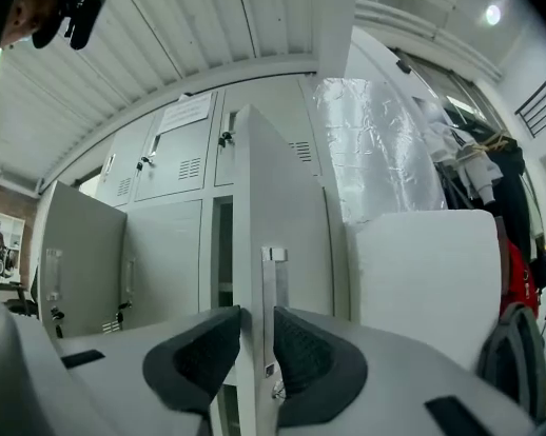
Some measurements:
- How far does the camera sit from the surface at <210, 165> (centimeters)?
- 40.2 cm
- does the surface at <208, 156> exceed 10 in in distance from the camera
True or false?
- true
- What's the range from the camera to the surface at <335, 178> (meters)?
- 0.358 m
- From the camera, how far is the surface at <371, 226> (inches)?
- 11.0 in
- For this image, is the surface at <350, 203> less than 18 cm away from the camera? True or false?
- false
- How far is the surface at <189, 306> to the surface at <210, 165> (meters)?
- 0.361 m
